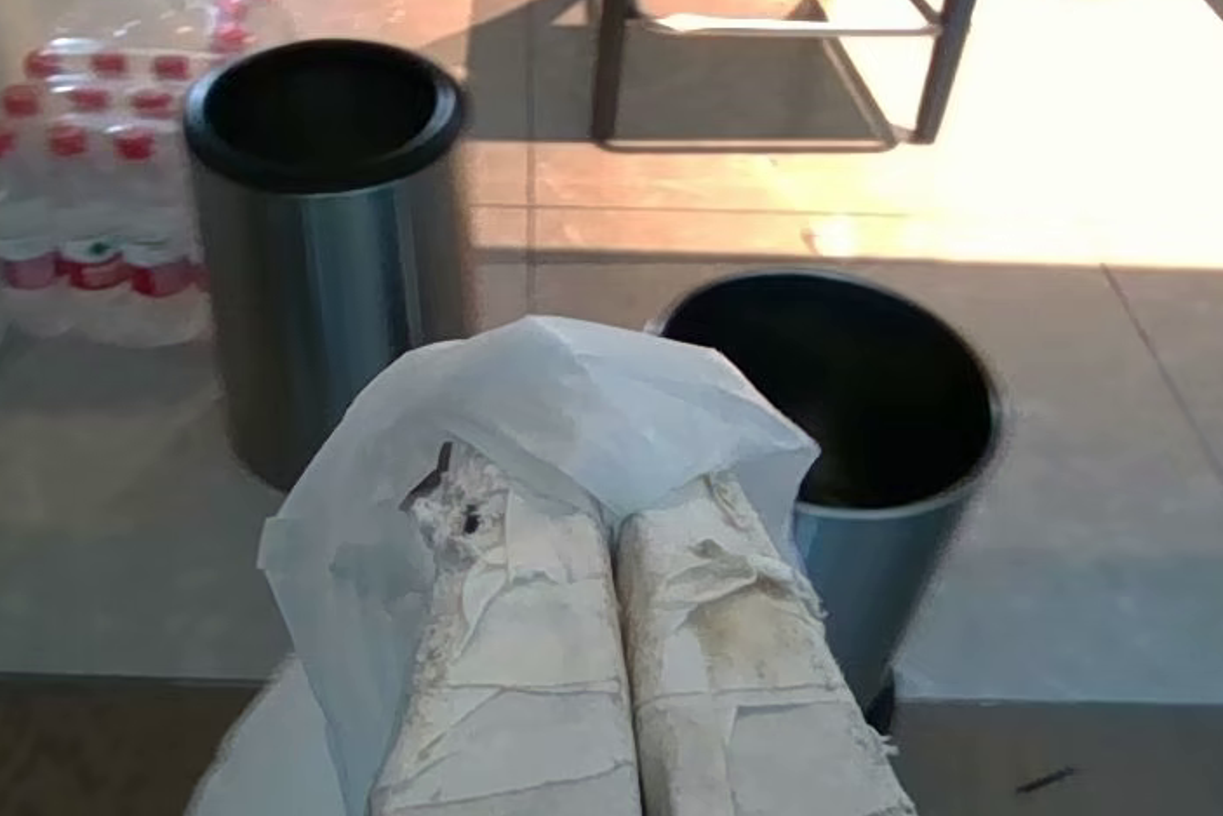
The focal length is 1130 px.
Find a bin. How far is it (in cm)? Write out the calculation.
Location: (329, 115)
Endpoints: (207, 277), (469, 240)
Size in the image = √((469 − 207)² + (277 − 240)²) = 265 px
Physical size ≈ 20.2 cm
Distance = focal length × physical size ÷ size in the image = 1130 × 20.2 ÷ 265 = 86.1 cm
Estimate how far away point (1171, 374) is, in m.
1.124
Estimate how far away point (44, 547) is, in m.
0.955
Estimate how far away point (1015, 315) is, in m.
1.180
